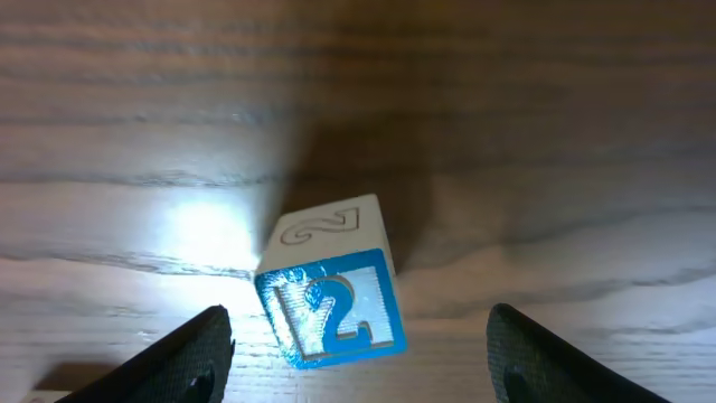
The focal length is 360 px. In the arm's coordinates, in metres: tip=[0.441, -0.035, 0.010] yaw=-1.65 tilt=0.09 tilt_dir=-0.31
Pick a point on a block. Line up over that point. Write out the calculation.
Block: pixel (324, 273)
Where the gripper would land: (353, 333)
Error right in the picture ≈ -0.007 m
Error up in the picture ≈ 0.024 m
Picture right, in the arm's axes = (cos(yaw), sin(yaw)) = (cos(-1.65), sin(-1.65)) = (-0.079, -0.997)
Picture up, in the arm's axes = (-sin(yaw), cos(yaw)) = (0.997, -0.079)
Move = error right × picture right + error up × picture up = -0.007 × (-0.079, -0.997) + 0.024 × (0.997, -0.079) = (0.024, 0.005) m
Target = tip + move = (0.441, -0.035) + (0.024, 0.005) = (0.465, -0.030) m
Distance to move = √(0.024² + 0.005²) = 0.025 m
Lined up before moving (within 0.02 m)? 0.025 ≥ 0.02, so no
